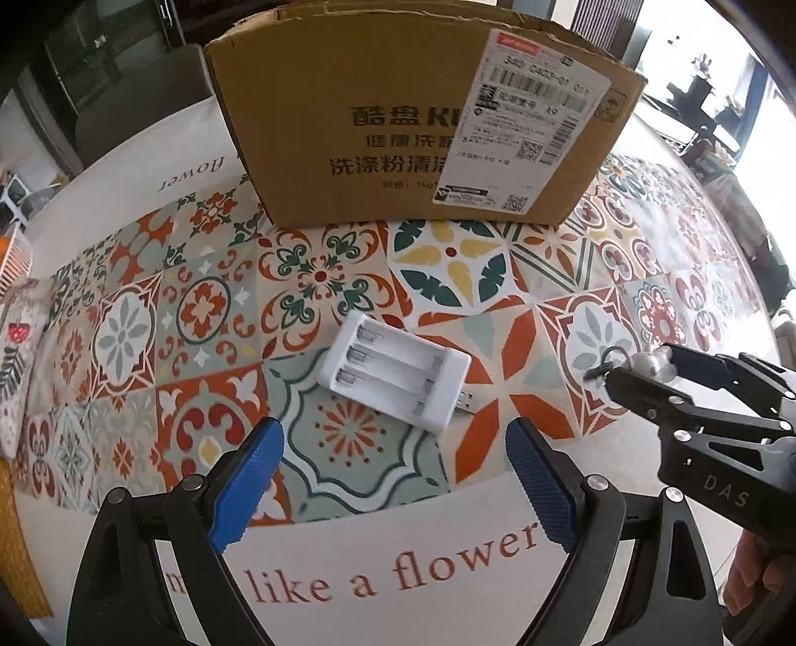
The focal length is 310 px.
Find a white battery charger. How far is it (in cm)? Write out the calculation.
Position in the image: (393, 378)
Opposite edges: (331, 346), (460, 398)
Size in pixels = sqrt((460 - 331)^2 + (398 - 346)^2) = 139 px
Physical size: about 7.6 cm
Distance from the camera = focal length * physical size / size in pixels = 310 * 7.6 / 139 = 16.9 cm
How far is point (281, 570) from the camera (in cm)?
13.6
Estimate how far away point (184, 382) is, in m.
0.174
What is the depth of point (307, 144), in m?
0.140
